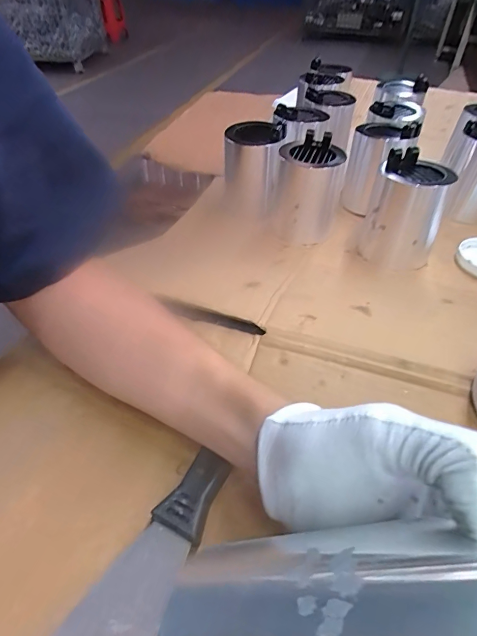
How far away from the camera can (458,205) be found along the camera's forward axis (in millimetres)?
619

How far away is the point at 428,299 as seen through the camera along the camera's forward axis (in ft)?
1.37

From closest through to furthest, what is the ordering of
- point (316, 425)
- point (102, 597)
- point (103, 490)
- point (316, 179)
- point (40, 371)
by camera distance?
point (316, 425), point (102, 597), point (103, 490), point (40, 371), point (316, 179)

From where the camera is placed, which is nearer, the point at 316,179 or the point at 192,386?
the point at 192,386

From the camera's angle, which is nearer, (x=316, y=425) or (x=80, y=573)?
(x=316, y=425)

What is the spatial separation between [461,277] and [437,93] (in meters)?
0.68

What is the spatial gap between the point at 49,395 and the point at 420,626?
26.9cm

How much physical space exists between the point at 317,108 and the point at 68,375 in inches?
22.60

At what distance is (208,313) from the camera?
34.0 centimetres

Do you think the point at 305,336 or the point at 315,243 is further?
the point at 315,243

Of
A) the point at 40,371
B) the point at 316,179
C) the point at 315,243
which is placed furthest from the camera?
the point at 315,243

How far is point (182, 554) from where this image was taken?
206mm

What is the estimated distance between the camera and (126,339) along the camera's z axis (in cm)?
24.5

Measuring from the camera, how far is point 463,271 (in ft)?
1.60

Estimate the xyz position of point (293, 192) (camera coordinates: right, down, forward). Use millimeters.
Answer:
(72, -166, 505)

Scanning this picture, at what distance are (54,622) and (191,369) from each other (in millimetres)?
143

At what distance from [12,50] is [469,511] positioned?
1.065 ft

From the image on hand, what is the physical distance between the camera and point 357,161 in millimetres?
564

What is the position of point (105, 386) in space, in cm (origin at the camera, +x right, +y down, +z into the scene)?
(-9.4, 4.8, 26.9)

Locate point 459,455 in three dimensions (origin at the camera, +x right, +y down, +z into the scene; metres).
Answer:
(0.068, 0.042, 0.118)

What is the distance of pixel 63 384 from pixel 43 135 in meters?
0.18

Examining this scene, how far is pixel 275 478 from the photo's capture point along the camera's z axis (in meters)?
0.18

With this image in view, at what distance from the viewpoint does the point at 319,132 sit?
0.58 metres
